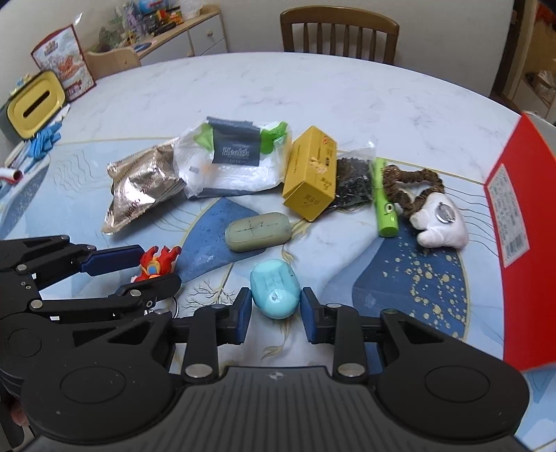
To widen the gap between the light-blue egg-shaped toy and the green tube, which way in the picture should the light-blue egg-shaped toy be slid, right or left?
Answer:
left
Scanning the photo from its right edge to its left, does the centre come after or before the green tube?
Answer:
after
